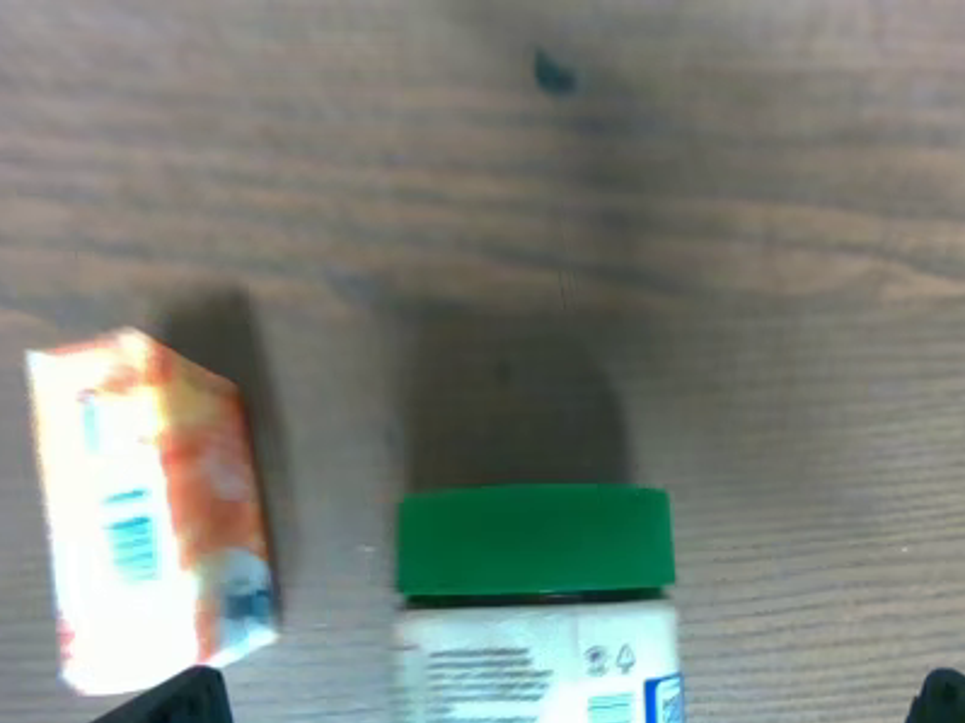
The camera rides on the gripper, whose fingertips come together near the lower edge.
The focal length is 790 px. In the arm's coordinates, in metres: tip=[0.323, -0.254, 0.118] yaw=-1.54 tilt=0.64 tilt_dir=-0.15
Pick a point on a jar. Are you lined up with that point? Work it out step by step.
Jar: pixel (540, 680)
Where the gripper would land if lowered vertically: (518, 660)
Offset right in the image ≈ 0.005 m
Offset up in the image ≈ -0.004 m
Image right, in the arm's axes = (cos(yaw), sin(yaw)) = (cos(-1.54), sin(-1.54)) = (0.031, -1.000)
Image up, in the arm's axes = (-sin(yaw), cos(yaw)) = (1.000, 0.031)
Move = offset right × image right + offset up × image up = 0.005 × (0.031, -1.000) + (-0.004) × (1.000, 0.031) = (-0.004, -0.005) m
Goal = tip + move = (0.323, -0.254) + (-0.004, -0.005) = (0.319, -0.259) m
Length of the move = √((-0.004)² + (-0.005)²) = 0.006 m
Lined up (within 0.02 m)? 0.006 < 0.02, so yes
